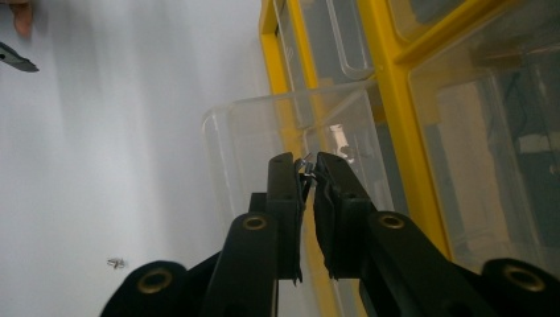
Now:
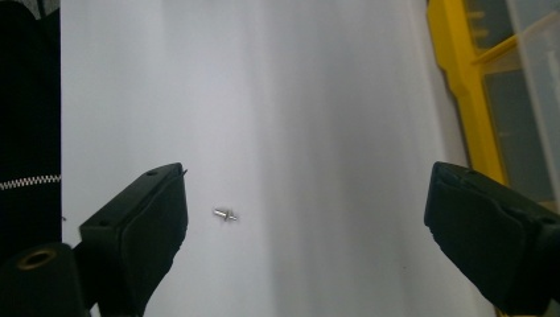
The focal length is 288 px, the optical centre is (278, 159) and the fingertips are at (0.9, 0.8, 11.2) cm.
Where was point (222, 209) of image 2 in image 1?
[113, 260]
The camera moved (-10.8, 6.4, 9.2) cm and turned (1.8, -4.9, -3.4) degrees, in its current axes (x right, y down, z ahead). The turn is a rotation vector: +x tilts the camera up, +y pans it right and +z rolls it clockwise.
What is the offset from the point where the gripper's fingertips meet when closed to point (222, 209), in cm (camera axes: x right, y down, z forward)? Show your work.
Same point in image 1: (113, 260)
Lens distortion: small
Without the rotation = (113, 260) rotated by (-1.8, 4.9, 3.4) degrees = (137, 257)
Parallax in x = 137 − 222 = -85 px
Pixels from centre = 137 − 278 = -141 px
Depth = (focal length × move right − pixels from centre × move ahead) / parallax = (288 × (-10.8) − (-141) × 9.2) / (-85) = (-3110.4 − (-1297.2)) / (-85) = -1813.2 / (-85) = 21.3 cm
Right of the camera = (x − centre x) × depth / focal length = (222 − 278) × 21.3 / 288 = -4.1 cm
Down from the camera = (y − centre y) × depth / focal length = (209 − 159) × 21.3 / 288 = 3.7 cm
Offset = (right, down, depth) − fingertips = (-4.1, 3.7, 21.3) − (0.9, 0.8, 11.2) = (-5.0, 2.9, 10.1) cm
Between the fingers? no
